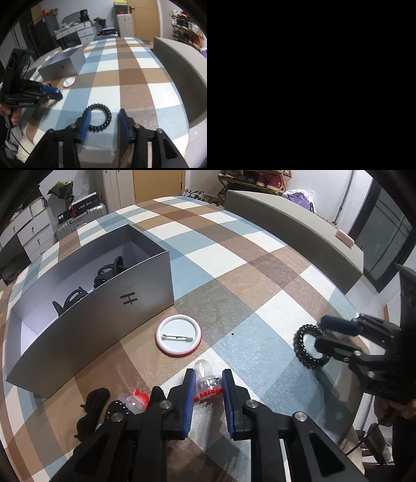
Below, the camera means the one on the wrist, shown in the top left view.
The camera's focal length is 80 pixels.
At what distance from the camera does the checked tablecloth at 129,77 appear? I need it in inches. Just the number. -> 7.2
distance camera the surface at 81,61
I need it in inches. Just the number. -> 10.0
Distance from camera: which is greater, the surface at 106,87 or the surface at 40,77? -> surface at 40,77
Determine whether the surface at 93,105 is located at a distance greater than 12 inches from the camera. -> no
Which one is less deep in the scene, the surface at 43,83 or the surface at 52,36? -> surface at 43,83
